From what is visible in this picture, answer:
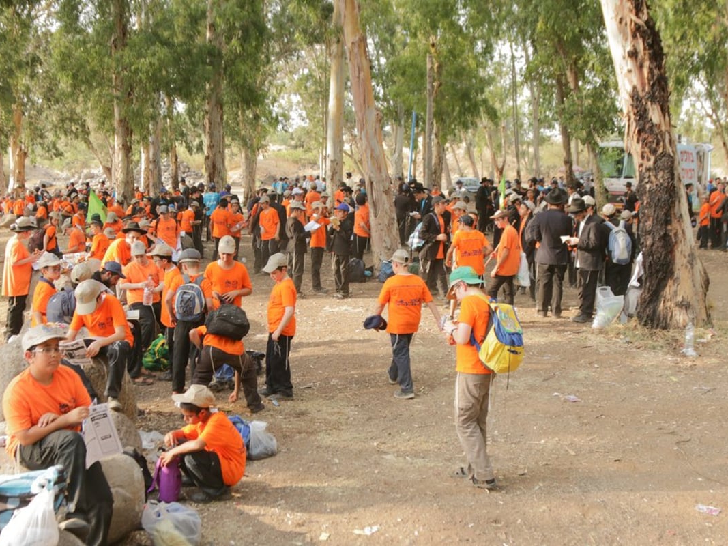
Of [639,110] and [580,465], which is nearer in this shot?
[580,465]

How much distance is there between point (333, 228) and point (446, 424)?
691 centimetres

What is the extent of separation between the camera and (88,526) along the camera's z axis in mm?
4355

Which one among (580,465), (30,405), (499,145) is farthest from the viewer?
(499,145)

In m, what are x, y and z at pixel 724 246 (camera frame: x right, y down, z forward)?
(9.41, -0.70, 20.42)

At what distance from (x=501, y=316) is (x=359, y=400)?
3148mm

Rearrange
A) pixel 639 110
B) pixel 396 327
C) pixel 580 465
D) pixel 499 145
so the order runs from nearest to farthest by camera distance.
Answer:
pixel 580 465, pixel 396 327, pixel 639 110, pixel 499 145

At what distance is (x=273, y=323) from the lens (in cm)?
813

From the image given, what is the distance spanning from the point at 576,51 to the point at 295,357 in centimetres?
1835

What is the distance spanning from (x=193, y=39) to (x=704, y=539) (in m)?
23.7

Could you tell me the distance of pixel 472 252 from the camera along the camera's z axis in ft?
36.7

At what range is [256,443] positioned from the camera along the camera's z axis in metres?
6.63

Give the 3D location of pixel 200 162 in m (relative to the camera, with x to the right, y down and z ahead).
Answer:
(-16.55, -11.20, 77.99)

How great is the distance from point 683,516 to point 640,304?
18.2ft

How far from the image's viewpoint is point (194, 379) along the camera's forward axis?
306 inches

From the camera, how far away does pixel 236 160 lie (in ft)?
261

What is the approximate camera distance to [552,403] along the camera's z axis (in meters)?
8.10

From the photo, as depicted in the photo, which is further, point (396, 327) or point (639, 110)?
point (639, 110)

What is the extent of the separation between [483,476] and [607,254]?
6.75m

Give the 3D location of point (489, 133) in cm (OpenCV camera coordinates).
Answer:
(912, -1014, 5655)

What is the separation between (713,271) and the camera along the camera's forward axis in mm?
17194

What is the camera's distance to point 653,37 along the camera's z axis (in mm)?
10426

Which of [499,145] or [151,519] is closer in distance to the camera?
[151,519]
